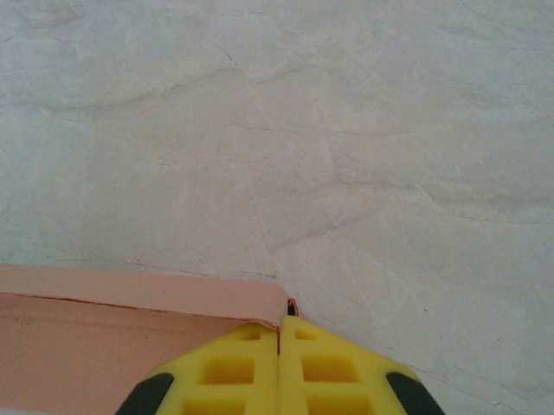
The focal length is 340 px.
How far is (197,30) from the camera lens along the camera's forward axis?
32.3 cm

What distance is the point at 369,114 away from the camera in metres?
0.257

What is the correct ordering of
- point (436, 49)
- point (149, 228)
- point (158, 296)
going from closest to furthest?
point (158, 296), point (149, 228), point (436, 49)

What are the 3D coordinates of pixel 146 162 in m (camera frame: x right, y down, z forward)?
(-0.102, -0.038, 0.273)

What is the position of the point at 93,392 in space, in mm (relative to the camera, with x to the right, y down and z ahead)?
(-57, 59, 108)

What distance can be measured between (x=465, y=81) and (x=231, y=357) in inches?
10.67

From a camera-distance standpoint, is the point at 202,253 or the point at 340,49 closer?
the point at 202,253

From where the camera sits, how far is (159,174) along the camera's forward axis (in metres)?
0.266

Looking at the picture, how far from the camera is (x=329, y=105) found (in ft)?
0.872

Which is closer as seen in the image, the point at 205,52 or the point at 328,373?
the point at 328,373

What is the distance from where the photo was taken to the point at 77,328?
10.9cm

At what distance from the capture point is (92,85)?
318mm

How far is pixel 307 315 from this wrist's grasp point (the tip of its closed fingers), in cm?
12.1

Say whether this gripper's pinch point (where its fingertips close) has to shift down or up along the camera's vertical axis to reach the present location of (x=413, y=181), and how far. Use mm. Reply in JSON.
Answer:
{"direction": "up", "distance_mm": 53}

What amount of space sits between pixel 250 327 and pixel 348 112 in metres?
0.214

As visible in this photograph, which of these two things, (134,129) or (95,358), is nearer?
(95,358)

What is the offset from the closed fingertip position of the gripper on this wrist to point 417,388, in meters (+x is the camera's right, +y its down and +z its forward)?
(0.024, -0.004, -0.034)

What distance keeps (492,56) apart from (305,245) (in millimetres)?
207

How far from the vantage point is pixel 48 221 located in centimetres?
26.6

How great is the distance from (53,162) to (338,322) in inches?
10.45

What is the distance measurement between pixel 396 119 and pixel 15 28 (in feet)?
1.363

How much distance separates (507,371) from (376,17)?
28.0 centimetres

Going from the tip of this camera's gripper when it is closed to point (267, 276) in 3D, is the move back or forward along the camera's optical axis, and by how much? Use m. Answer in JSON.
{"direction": "forward", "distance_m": 0.129}

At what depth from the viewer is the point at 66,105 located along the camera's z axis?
313mm

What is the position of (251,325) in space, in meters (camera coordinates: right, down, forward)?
(-0.005, 0.029, 0.084)

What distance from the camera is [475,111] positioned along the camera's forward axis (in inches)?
9.59

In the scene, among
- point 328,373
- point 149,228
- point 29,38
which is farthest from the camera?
point 29,38
